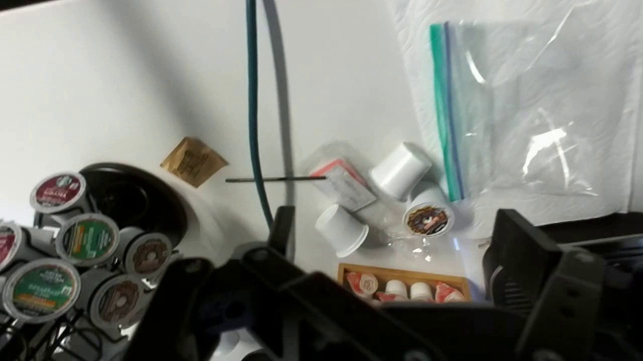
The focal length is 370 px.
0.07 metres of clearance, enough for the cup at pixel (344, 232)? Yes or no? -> Yes.
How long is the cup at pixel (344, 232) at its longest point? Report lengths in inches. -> I'd guess 2.2 inches.
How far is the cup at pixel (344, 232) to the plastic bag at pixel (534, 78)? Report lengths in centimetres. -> Around 23.6 centimetres, point to point.
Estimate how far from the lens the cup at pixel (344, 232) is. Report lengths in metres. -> It's roughly 0.412 metres from the lens.
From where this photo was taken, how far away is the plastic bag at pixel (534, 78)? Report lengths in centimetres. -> Roughly 32.2 centimetres.
